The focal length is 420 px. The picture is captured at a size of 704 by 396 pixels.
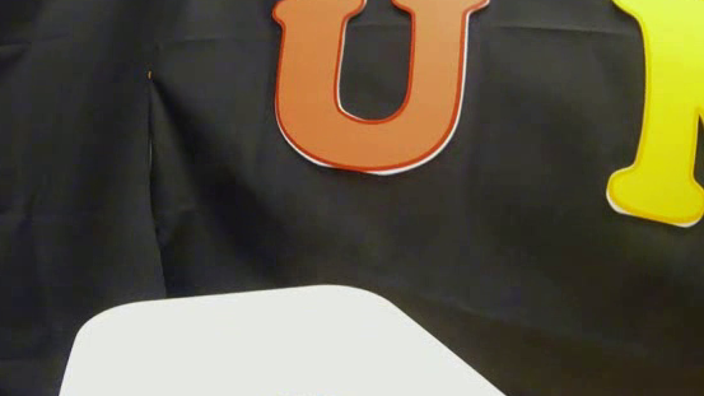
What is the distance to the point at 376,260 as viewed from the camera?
508mm

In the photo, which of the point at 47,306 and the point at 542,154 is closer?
the point at 542,154

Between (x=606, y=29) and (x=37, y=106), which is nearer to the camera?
(x=606, y=29)

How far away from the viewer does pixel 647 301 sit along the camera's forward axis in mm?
337

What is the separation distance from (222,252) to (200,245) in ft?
0.17

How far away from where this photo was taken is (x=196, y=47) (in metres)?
0.60

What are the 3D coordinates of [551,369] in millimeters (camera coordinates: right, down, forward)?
(249, 225, 410)

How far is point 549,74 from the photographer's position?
1.250 ft

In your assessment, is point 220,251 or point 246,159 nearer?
point 246,159

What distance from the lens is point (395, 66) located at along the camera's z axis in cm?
47.1

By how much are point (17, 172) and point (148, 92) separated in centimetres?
28.8

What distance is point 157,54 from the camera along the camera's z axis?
0.63 m

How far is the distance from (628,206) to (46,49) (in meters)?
0.86

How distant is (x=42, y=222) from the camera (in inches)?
22.52

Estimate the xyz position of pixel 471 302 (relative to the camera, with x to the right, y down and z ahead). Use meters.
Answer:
(0.142, 0.134, 0.446)

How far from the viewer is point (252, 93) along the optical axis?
0.58m

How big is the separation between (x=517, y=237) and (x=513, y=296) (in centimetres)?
7.6
